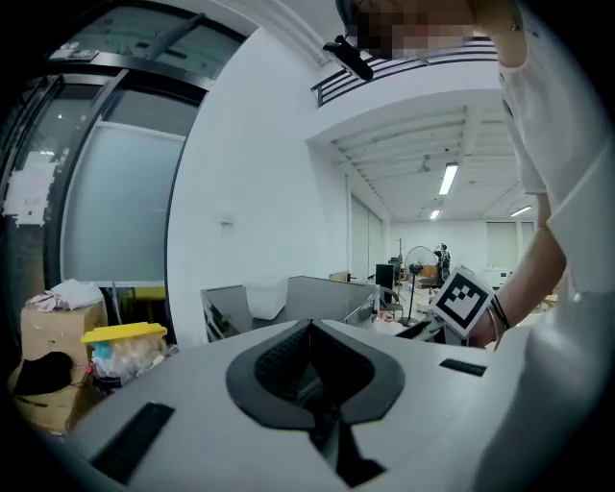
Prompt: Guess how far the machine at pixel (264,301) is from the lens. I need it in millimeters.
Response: 314 millimeters

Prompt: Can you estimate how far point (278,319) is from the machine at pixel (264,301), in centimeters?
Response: 6.8 centimeters

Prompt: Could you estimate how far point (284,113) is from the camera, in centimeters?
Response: 134.6 centimeters

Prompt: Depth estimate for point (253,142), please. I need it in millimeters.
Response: 1091 millimeters

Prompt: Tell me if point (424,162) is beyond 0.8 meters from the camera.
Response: yep

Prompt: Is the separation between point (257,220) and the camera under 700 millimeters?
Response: nope

